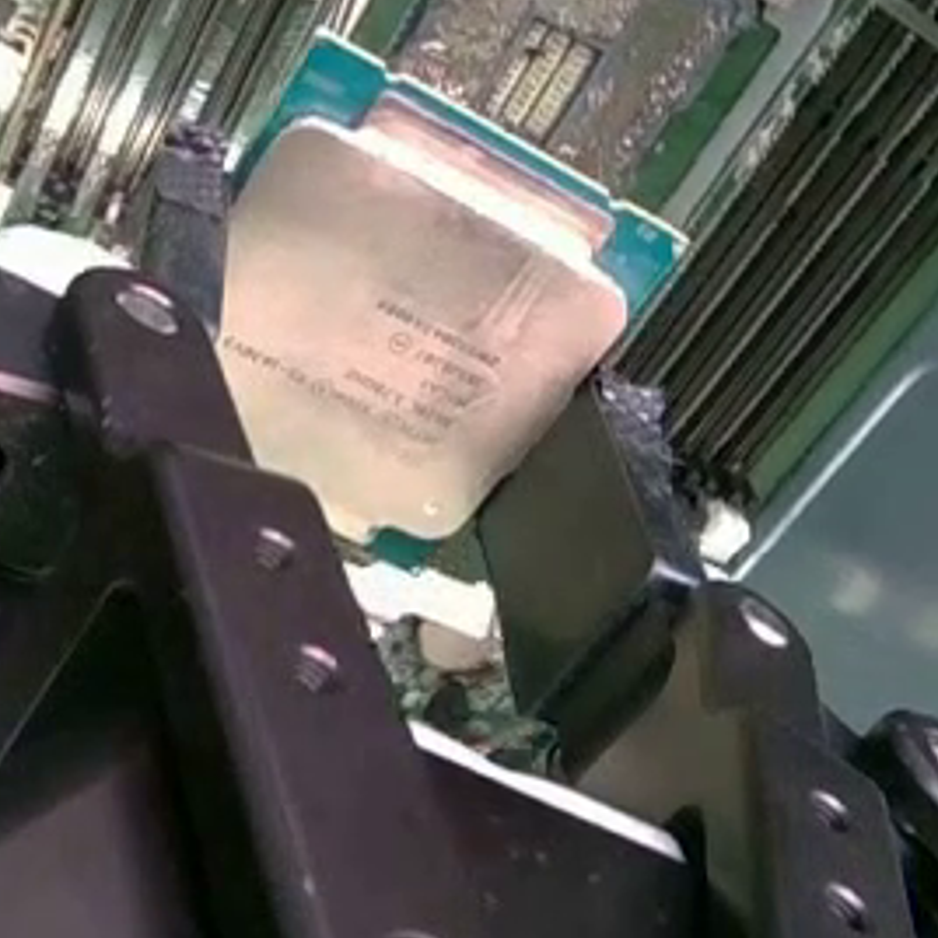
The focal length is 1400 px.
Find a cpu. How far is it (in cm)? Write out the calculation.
Pixel: (421, 323)
Opposite edges: (227, 210), (559, 412)
Size in the image = √((559 − 227)² + (412 − 210)²) = 389 px
Actual size ≈ 4.2 cm
Distance from the camera = focal length × actual size ÷ size in the image = 1400 × 4.2 ÷ 389 = 15.1 cm
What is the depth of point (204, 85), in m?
0.240
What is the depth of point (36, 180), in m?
0.246
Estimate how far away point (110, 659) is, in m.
0.086
